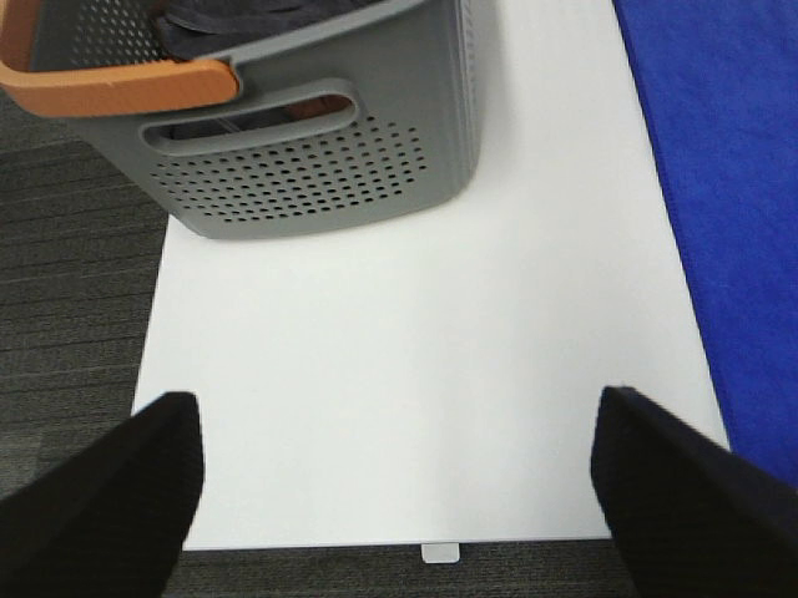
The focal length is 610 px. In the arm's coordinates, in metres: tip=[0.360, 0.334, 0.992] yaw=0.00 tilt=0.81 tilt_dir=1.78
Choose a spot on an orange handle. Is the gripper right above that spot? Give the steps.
Orange handle: at (112, 85)
Going straight down, the gripper lands at: (480, 510)
Offset right in the picture ≈ -0.153 m
Offset up in the picture ≈ 0.180 m
Picture right, in the arm's axes = (cos(yaw), sin(yaw)) = (cos(0.00), sin(0.00)) = (1.000, 0.000)
Picture up, in the arm's axes = (-sin(yaw), cos(yaw)) = (0.000, 1.000)
Move = offset right × picture right + offset up × picture up = -0.153 × (1.000, 0.000) + 0.180 × (0.000, 1.000) = (-0.153, 0.180) m
Goal = tip + move = (0.360, 0.334) + (-0.153, 0.180) = (0.207, 0.514) m
Length of the move = √((-0.153)² + 0.180²) = 0.236 m
Lined up (within 0.02 m)? 0.236 ≥ 0.02, so no
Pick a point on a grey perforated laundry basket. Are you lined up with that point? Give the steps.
Grey perforated laundry basket: at (312, 150)
Going straight down, the gripper lands at: (480, 510)
Offset right in the picture ≈ -0.082 m
Offset up in the picture ≈ 0.192 m
Picture right, in the arm's axes = (cos(yaw), sin(yaw)) = (cos(0.00), sin(0.00)) = (1.000, 0.000)
Picture up, in the arm's axes = (-sin(yaw), cos(yaw)) = (0.000, 1.000)
Move = offset right × picture right + offset up × picture up = -0.082 × (1.000, 0.000) + 0.192 × (0.000, 1.000) = (-0.082, 0.192) m
Goal = tip + move = (0.360, 0.334) + (-0.082, 0.192) = (0.278, 0.526) m
Length of the move = √((-0.082)² + 0.192²) = 0.209 m
Lined up (within 0.02 m)? 0.209 ≥ 0.02, so no
